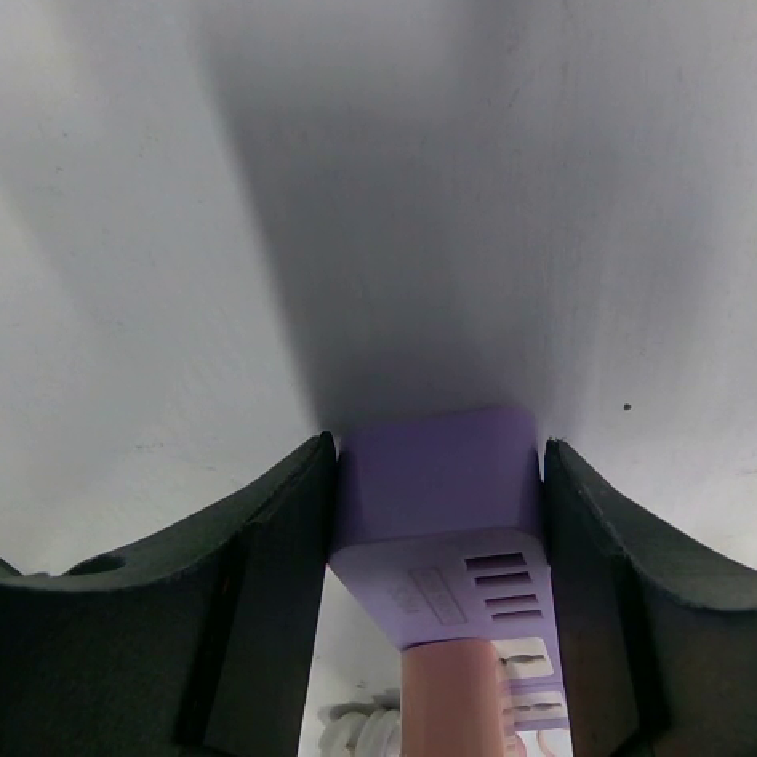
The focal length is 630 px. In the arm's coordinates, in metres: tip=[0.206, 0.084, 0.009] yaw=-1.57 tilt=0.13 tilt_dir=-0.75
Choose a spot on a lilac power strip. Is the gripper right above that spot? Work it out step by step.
Lilac power strip: pixel (436, 548)
Going straight down, the gripper lands at: (443, 451)
Gap right in the picture ≈ -0.003 m
Gap up in the picture ≈ 0.000 m
Picture right, in the arm's axes = (cos(yaw), sin(yaw)) = (cos(-1.57), sin(-1.57)) = (0.001, -1.000)
Picture up, in the arm's axes = (-sin(yaw), cos(yaw)) = (1.000, 0.001)
Move = gap right × picture right + gap up × picture up = -0.003 × (0.001, -1.000) + 0.000 × (1.000, 0.001) = (0.000, 0.003) m
New position = tip + move = (0.206, 0.084) + (0.000, 0.003) = (0.206, 0.087) m
Distance to move = √(0.000² + 0.003²) = 0.003 m
Lined up (within 0.02 m)? 0.003 < 0.02, so yes
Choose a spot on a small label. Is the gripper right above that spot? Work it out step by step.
Small label: pixel (429, 581)
Going straight down, the gripper lands at: (443, 451)
Gap right in the picture ≈ -0.005 m
Gap up in the picture ≈ -0.015 m
Picture right, in the arm's axes = (cos(yaw), sin(yaw)) = (cos(-1.57), sin(-1.57)) = (0.001, -1.000)
Picture up, in the arm's axes = (-sin(yaw), cos(yaw)) = (1.000, 0.001)
Move = gap right × picture right + gap up × picture up = -0.005 × (0.001, -1.000) + (-0.015) × (1.000, 0.001) = (-0.015, 0.005) m
New position = tip + move = (0.206, 0.084) + (-0.015, 0.005) = (0.191, 0.089) m
Distance to move = √((-0.015)² + 0.005²) = 0.016 m
Lined up (within 0.02 m)? 0.016 < 0.02, so yes
